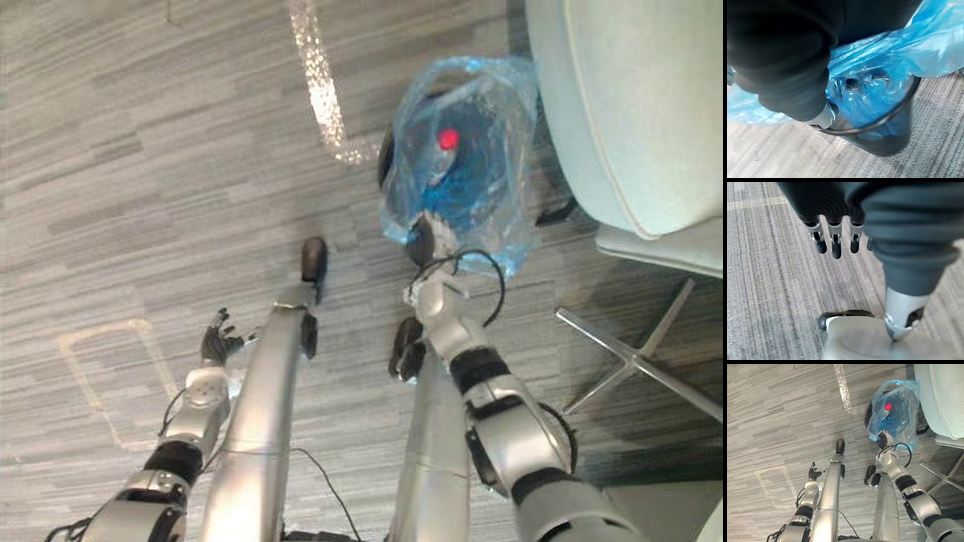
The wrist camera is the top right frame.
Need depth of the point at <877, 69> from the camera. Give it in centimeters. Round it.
Looks like 11 cm.
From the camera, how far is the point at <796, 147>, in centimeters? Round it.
Roughly 47 cm from the viewpoint.
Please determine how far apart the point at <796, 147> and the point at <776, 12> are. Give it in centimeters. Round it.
Roughly 53 cm in a straight line.
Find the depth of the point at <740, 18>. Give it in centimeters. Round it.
Roughly 3 cm.
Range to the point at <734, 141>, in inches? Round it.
29 in, roughly.
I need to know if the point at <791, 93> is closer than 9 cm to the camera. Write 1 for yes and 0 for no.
1
